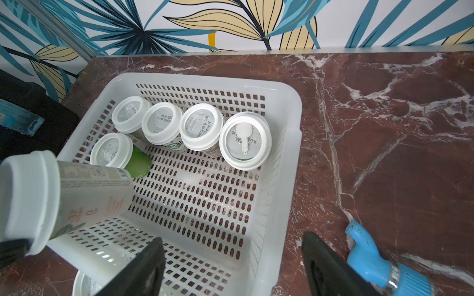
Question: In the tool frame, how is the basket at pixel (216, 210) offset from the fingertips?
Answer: It's 2.9 cm left, 12.3 cm down and 13.8 cm forward in the gripper's frame.

